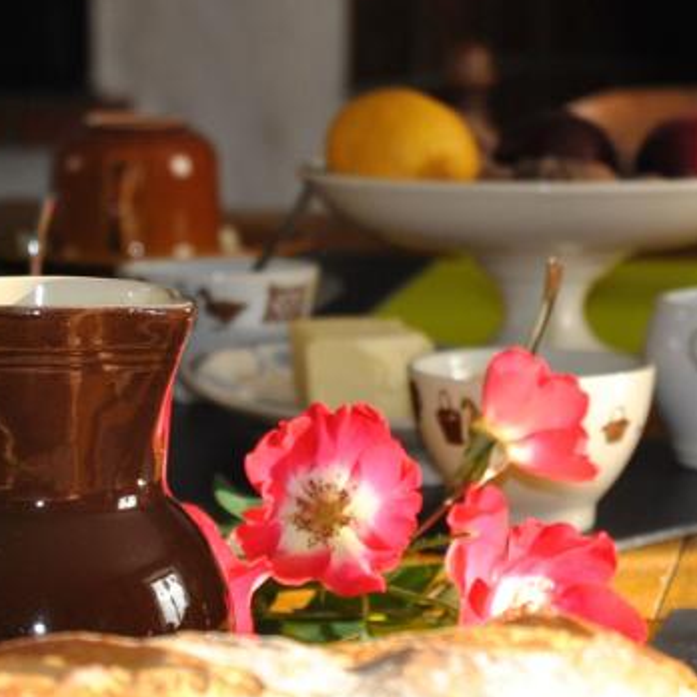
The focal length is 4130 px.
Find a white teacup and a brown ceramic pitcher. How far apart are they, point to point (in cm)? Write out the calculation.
White teacup: at (601, 421), depth ≈ 182.0 cm
Brown ceramic pitcher: at (17, 471), depth ≈ 141.9 cm
Difference in the image plane ≈ 22.1 cm
Depth difference = 182.0 − 141.9 = 40.1 cm
Distance = √(difference in the image plane² + depth difference²) = √(22.1² + 40.1²) = 45.8 cm
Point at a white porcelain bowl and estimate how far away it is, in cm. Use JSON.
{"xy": [549, 227], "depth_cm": 216.3}
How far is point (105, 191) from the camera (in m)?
2.389
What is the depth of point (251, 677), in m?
1.307
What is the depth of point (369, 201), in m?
2.186
